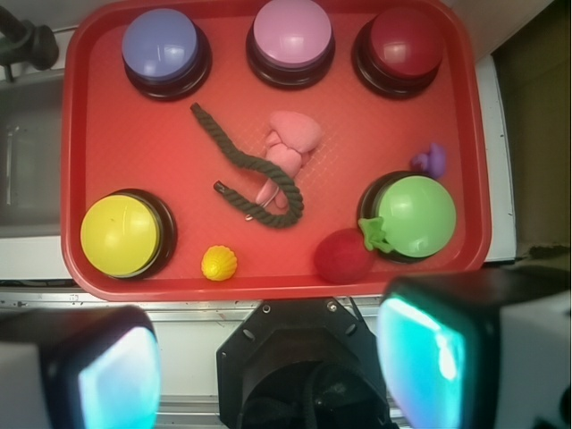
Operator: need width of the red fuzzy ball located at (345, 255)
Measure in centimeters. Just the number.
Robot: 4.9
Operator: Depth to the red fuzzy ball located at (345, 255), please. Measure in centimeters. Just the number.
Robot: 26.3
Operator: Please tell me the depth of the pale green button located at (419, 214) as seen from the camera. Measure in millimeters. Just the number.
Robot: 256
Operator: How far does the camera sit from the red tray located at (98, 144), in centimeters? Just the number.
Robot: 28.9
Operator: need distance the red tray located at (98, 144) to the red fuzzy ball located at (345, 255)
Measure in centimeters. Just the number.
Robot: 26.5
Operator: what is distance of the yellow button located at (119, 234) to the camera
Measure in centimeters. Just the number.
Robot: 25.2
